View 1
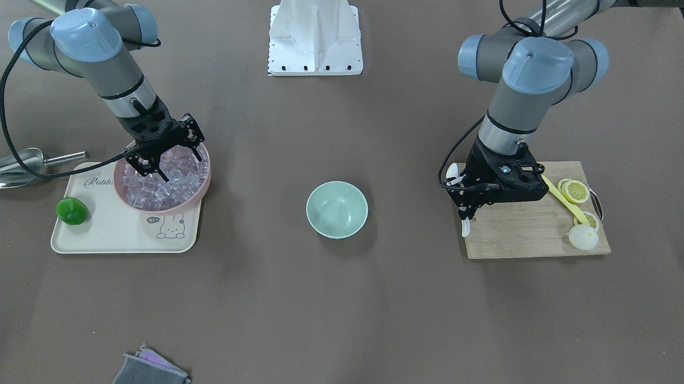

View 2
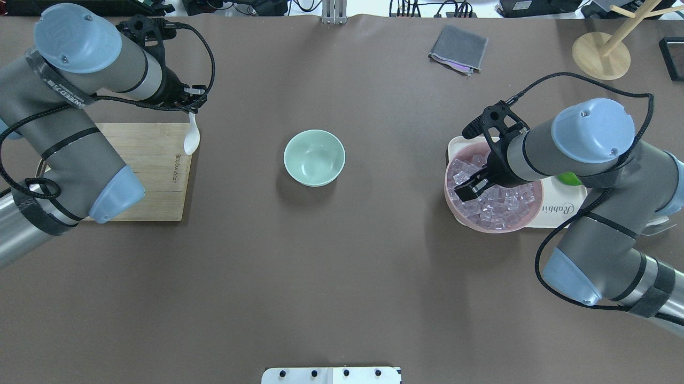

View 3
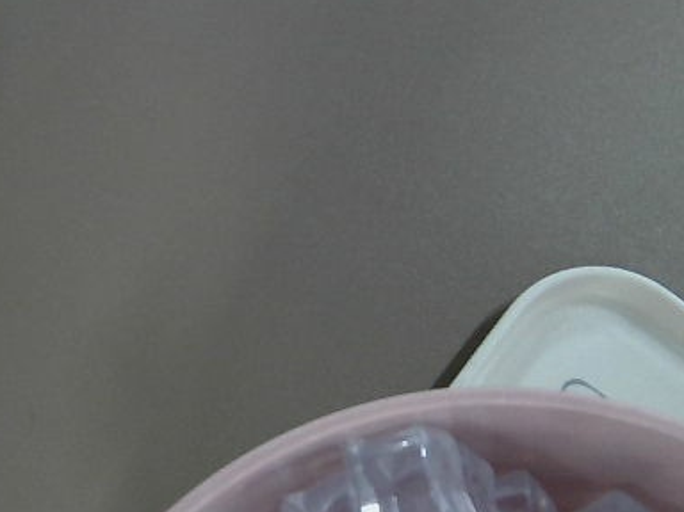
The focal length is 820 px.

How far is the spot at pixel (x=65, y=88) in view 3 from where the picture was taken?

28.7 centimeters

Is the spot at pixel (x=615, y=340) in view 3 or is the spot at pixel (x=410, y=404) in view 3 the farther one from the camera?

the spot at pixel (x=615, y=340) in view 3

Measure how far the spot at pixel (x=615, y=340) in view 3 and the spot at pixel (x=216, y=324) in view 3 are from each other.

13.0 centimeters

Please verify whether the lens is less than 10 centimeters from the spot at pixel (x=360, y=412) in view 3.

no

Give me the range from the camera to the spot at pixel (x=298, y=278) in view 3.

27.6 centimeters

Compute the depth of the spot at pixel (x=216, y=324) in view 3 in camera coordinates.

27.0 centimeters

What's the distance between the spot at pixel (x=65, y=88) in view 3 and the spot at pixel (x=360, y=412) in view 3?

17.8 centimeters

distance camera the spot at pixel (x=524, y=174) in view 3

29.2 centimeters

